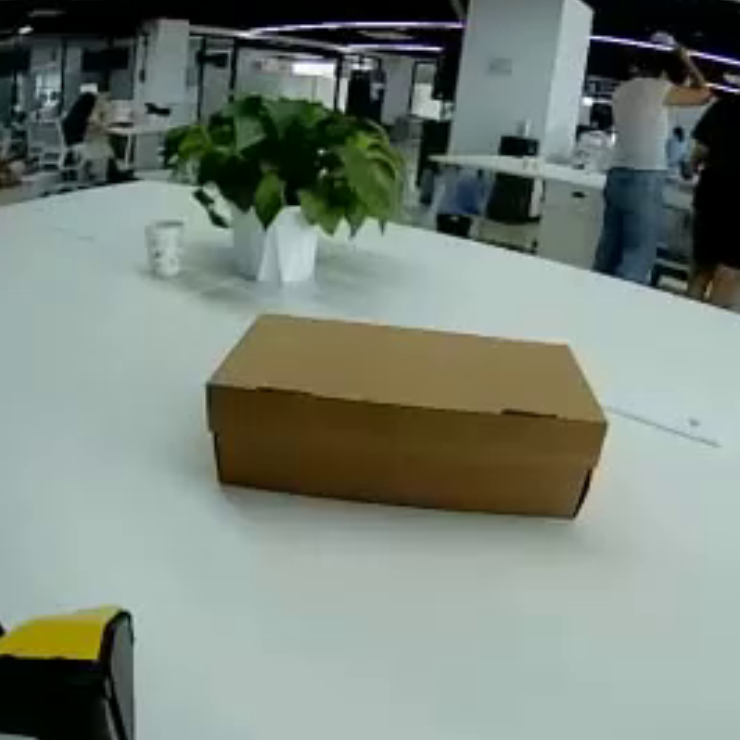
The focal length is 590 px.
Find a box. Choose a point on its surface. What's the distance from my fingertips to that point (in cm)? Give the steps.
Where the fingertips would meet: pixel (501, 591), depth: about 12.8 cm
Box: pixel (363, 413), depth: about 41.1 cm
Forward = object depth - fingertip depth = 41.1 - 12.8 = 28.3 cm
Right of the fingertips: about -7.4 cm
Down from the fingertips: about -1.2 cm
Straight-line distance = sqrt(forward^2 + right^2 + down^2) = sqrt(28.3^2 + (-7.4)^2 + (-1.2)^2) = 29.3 cm
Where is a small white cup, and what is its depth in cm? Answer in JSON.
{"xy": [159, 235], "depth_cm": 86.1}
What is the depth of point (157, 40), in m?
5.17
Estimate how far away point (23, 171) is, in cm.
411.8
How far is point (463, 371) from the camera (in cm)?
47.5
